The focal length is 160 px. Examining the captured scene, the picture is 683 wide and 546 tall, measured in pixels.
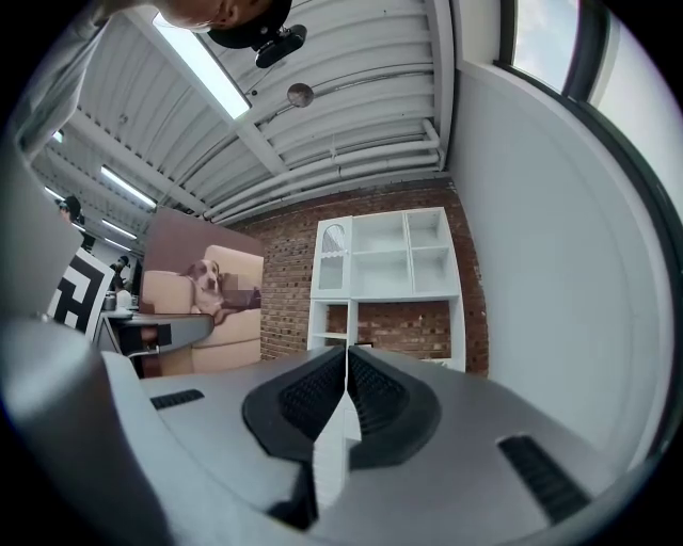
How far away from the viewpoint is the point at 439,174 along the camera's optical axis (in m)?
1.490

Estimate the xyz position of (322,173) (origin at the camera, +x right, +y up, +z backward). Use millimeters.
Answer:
(-266, 1133, -1755)

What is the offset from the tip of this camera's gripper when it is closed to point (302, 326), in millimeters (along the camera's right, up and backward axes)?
(-389, -498, -1318)

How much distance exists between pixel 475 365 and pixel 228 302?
148.7 centimetres

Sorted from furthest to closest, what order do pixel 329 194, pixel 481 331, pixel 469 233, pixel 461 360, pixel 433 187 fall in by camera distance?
pixel 329 194 → pixel 433 187 → pixel 469 233 → pixel 481 331 → pixel 461 360

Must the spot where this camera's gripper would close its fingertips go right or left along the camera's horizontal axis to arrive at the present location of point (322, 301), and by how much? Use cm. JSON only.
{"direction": "left", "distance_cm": 15.0}

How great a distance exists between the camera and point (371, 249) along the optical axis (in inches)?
53.86

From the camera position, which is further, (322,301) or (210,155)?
(210,155)

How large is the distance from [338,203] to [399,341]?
5.055ft

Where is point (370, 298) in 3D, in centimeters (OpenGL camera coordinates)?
(16.6, -19.4, -101.6)

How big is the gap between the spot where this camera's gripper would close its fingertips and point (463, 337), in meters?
1.011

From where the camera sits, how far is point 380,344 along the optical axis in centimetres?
116.8

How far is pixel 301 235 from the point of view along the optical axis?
5.875 ft

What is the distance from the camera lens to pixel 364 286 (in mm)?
1292

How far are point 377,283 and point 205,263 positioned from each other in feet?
3.940

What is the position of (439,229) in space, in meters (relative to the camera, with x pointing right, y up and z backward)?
(0.740, 0.300, -1.146)

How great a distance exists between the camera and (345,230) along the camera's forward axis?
48.05 inches

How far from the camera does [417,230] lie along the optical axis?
4.270ft

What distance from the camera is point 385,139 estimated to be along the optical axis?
1.477m

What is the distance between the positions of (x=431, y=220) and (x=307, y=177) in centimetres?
153.4

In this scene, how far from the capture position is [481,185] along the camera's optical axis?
0.913m

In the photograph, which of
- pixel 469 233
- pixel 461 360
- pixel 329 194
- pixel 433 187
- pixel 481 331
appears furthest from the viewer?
pixel 329 194

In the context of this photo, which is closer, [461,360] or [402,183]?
[461,360]

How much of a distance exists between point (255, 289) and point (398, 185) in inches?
72.47

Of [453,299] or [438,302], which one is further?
[438,302]

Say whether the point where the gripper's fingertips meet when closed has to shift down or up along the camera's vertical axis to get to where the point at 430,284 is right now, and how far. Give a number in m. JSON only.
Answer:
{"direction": "down", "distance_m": 0.072}

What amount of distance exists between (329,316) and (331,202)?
1.288 m
